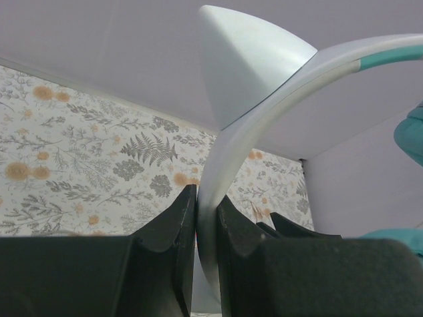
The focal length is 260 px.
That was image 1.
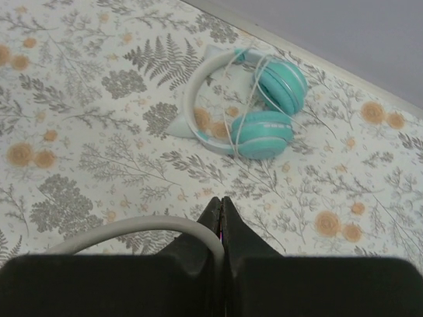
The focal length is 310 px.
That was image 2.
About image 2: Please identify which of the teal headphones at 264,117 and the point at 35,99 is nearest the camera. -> the teal headphones at 264,117
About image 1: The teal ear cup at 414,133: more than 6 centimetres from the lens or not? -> yes
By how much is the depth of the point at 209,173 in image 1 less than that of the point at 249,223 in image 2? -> 35.3 centimetres
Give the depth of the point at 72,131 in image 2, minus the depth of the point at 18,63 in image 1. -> -10.3 centimetres
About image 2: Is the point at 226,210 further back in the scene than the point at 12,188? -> no
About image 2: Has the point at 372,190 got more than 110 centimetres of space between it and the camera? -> no
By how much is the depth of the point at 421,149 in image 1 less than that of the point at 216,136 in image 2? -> 37.4 centimetres
